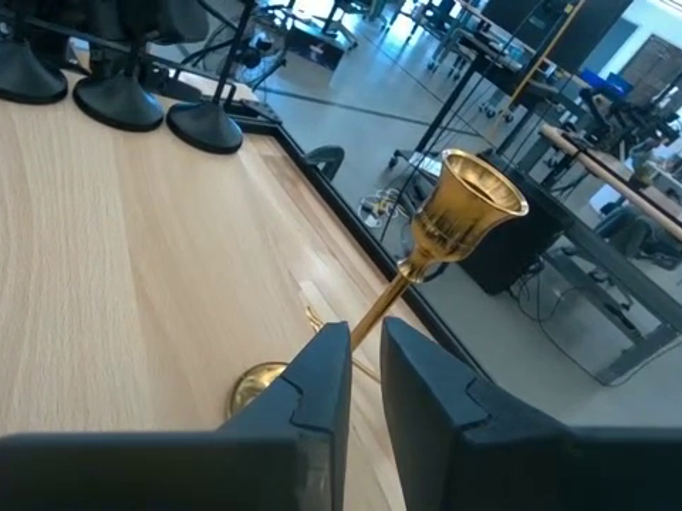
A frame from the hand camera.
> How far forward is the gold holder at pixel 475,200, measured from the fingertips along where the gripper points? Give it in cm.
Counting only the direction the gripper points, the gold holder at pixel 475,200 is ahead of the jaw tips by 4.9cm.
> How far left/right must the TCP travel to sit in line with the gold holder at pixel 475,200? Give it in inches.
The lateral move that lines the hand up with the gold holder at pixel 475,200 is 1.5in right.
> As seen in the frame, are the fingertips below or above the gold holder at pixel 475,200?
The fingertips appear below the gold holder at pixel 475,200 in the frame.
